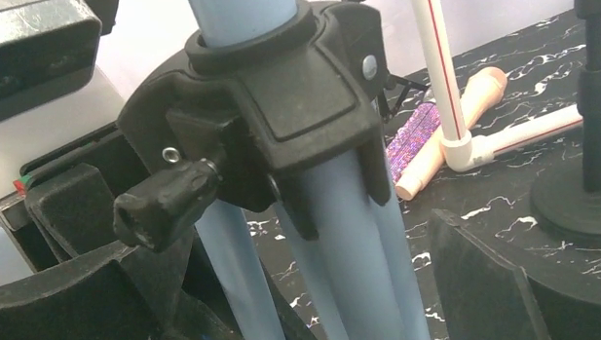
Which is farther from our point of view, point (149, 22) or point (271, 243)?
point (149, 22)

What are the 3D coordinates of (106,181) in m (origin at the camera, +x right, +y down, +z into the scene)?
(-0.070, 0.004, 0.155)

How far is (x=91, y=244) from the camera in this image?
13.8cm

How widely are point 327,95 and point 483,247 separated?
0.194 ft

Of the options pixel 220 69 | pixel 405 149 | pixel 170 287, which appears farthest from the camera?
pixel 405 149

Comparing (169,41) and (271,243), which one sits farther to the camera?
(169,41)

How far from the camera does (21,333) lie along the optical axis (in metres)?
0.06

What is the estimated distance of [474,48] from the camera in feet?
2.32

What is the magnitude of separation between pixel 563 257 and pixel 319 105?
15.31 inches

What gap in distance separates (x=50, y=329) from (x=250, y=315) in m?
0.07

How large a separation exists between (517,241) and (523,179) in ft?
0.28

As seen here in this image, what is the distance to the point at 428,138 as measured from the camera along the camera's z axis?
0.52 meters

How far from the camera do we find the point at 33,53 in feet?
0.40

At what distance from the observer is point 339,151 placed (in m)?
0.07

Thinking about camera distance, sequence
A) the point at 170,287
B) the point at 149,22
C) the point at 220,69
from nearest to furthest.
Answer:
the point at 220,69, the point at 170,287, the point at 149,22

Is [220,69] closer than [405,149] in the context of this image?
Yes

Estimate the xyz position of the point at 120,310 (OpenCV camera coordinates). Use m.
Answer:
(-0.040, 0.031, 0.095)

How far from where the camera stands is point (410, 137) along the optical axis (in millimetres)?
523

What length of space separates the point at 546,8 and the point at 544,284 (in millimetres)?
824

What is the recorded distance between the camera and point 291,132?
0.07 meters

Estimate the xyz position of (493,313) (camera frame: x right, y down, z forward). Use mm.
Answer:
(44, 32, 94)

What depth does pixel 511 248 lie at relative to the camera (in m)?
0.10

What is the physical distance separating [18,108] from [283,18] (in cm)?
11.1
